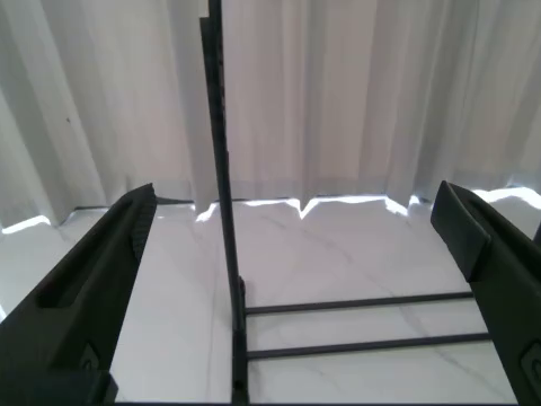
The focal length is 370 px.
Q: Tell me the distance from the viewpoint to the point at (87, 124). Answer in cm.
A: 128.1 centimetres, roughly.
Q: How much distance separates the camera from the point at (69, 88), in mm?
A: Its depth is about 1191 millimetres.
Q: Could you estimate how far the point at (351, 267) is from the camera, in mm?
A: 1168 millimetres.
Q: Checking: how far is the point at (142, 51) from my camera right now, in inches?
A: Close to 46.0 inches.
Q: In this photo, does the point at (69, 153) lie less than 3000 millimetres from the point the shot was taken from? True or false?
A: true
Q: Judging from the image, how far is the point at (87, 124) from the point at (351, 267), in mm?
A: roughly 1028 millimetres
